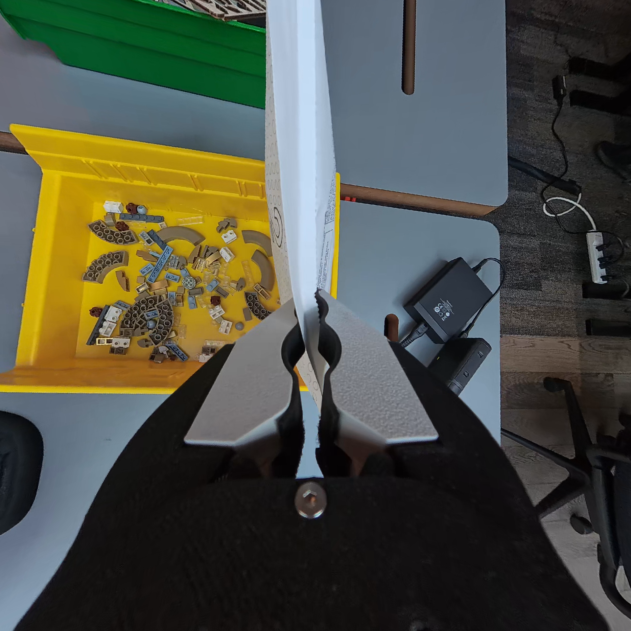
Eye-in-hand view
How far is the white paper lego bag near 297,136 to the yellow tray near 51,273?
Looks like 31.6 centimeters.

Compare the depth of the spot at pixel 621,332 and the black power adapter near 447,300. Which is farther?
Farther: the spot at pixel 621,332

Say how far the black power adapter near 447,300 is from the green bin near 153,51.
I get 43.7 centimeters.

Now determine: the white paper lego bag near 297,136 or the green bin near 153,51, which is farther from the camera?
The green bin, I'd say.

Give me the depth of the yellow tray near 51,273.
I'd say 26.3 centimeters.

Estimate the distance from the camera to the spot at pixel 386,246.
Around 37.0 centimeters.

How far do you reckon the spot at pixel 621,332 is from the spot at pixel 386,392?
Around 193.8 centimeters, point to point.

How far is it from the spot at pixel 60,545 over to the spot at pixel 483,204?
Roughly 67.6 centimeters in a straight line.

